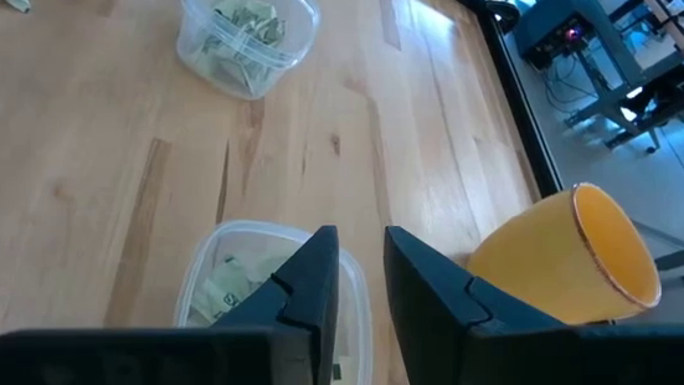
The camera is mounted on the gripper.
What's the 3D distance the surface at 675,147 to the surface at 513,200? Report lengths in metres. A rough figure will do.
4.32
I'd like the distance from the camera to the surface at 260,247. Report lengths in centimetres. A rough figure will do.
18
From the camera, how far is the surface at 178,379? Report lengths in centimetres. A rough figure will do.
4
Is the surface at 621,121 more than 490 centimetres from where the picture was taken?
no
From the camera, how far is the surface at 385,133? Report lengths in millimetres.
355
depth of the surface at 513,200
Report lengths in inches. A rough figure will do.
17
